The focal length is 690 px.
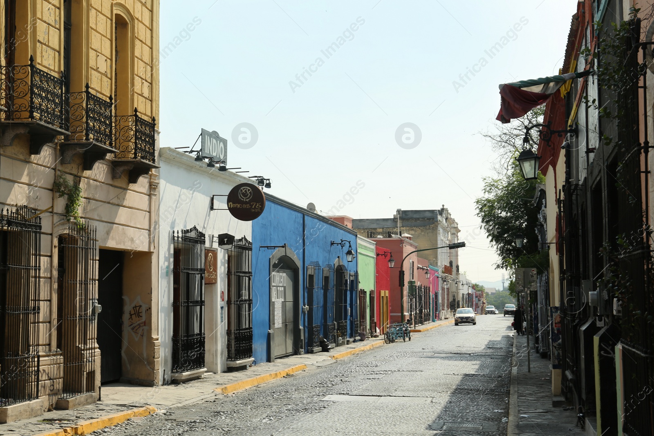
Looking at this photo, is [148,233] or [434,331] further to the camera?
[434,331]

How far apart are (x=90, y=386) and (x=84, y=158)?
3.95 meters

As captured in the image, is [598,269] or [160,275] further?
[160,275]

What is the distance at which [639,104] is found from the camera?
18.6ft

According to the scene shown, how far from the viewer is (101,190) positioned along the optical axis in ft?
41.6

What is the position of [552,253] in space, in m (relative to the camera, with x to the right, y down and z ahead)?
(6.01, 0.95, 18.38)

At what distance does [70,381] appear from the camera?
453 inches

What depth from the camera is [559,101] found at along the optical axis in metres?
14.1

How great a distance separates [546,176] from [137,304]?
11.6 m

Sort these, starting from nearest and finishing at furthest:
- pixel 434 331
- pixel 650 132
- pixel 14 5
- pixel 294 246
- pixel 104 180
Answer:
pixel 650 132, pixel 14 5, pixel 104 180, pixel 294 246, pixel 434 331

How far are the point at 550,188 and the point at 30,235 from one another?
12.9 meters

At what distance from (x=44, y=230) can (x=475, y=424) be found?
7323 millimetres

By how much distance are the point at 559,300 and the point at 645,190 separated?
9674mm

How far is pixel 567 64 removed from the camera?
13.1 meters

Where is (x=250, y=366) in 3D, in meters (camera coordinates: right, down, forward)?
(-2.12, 4.12, 19.14)

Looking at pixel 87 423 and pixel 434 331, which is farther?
pixel 434 331

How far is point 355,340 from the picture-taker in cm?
3344

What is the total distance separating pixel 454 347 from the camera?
94.6ft

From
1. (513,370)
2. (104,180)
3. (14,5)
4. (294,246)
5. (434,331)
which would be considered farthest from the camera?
(434,331)

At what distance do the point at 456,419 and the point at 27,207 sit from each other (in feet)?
23.9

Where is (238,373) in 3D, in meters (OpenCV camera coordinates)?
(-2.20, 3.89, 17.20)

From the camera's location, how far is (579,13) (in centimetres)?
1121

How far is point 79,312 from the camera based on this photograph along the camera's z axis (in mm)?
11914
